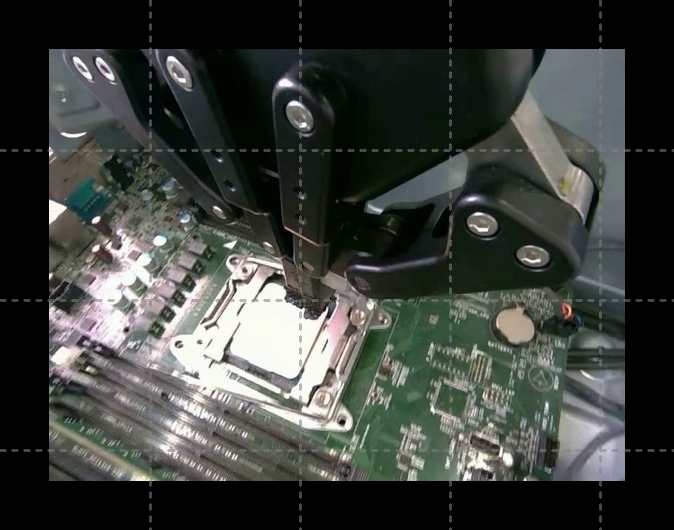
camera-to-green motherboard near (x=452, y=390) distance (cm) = 18
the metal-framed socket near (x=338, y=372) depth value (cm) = 17
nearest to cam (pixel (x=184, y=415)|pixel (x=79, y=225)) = pixel (x=184, y=415)
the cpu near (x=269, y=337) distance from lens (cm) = 18
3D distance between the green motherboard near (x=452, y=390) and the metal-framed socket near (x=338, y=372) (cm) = 6
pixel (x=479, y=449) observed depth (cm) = 15
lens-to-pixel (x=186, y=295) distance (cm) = 20
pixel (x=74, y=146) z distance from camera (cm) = 22
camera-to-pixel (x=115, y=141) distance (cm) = 24
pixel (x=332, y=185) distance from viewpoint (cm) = 8
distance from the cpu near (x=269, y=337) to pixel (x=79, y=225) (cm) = 14
